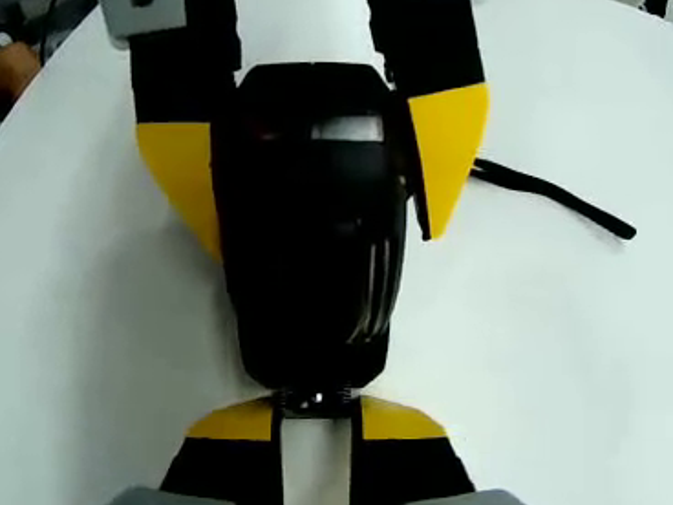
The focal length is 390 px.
Operator: Estimate how far from the lens the black tape measure at (315, 225) is. (in cm) Return JSON.
Robot: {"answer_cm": 7.9}
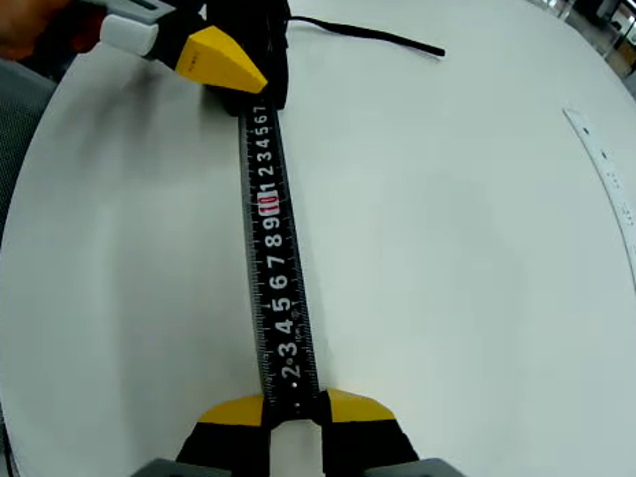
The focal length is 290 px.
Operator: Estimate how far from the lens the spot at pixel (81, 403) is. (in cm) Return JSON.
Robot: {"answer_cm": 10.6}
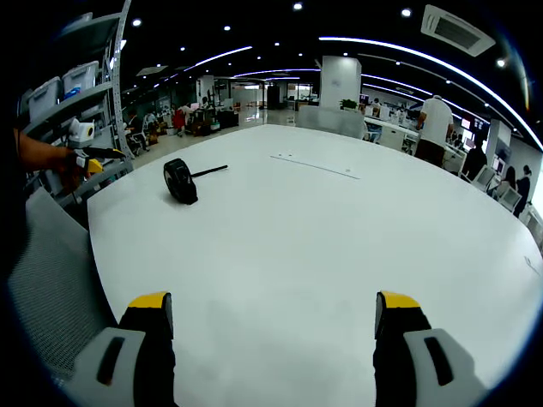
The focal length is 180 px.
Operator: Estimate how far from the lens the tape measure at (180, 182) is. (in cm) Return JSON.
Robot: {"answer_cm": 34.5}
